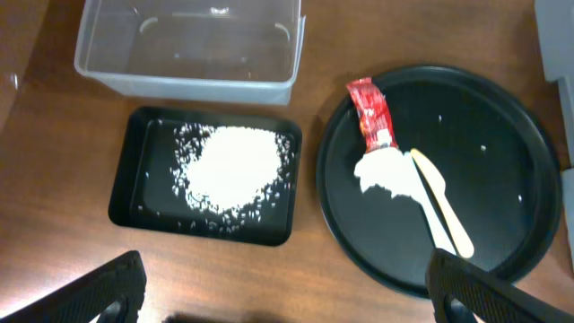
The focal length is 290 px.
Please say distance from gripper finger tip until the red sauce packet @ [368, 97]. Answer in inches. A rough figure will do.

16 in

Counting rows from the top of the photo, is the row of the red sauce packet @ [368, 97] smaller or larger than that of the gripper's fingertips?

smaller

